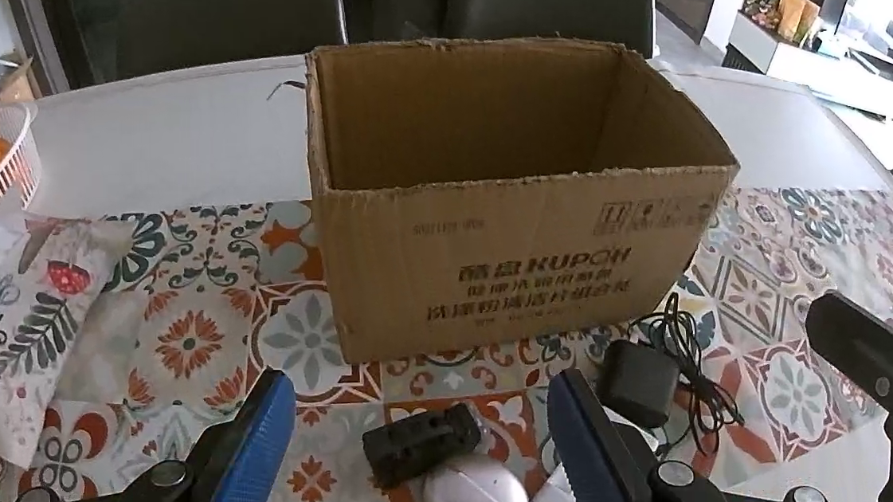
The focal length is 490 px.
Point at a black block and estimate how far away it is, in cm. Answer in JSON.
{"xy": [423, 442], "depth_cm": 25.2}
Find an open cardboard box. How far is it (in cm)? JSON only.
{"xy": [507, 222], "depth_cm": 22.5}
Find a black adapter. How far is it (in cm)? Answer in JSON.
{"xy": [638, 382], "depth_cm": 27.9}
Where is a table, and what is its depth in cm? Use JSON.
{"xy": [172, 127], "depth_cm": 49.7}
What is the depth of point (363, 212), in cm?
20.5
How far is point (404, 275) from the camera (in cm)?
24.2
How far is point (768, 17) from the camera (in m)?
1.88
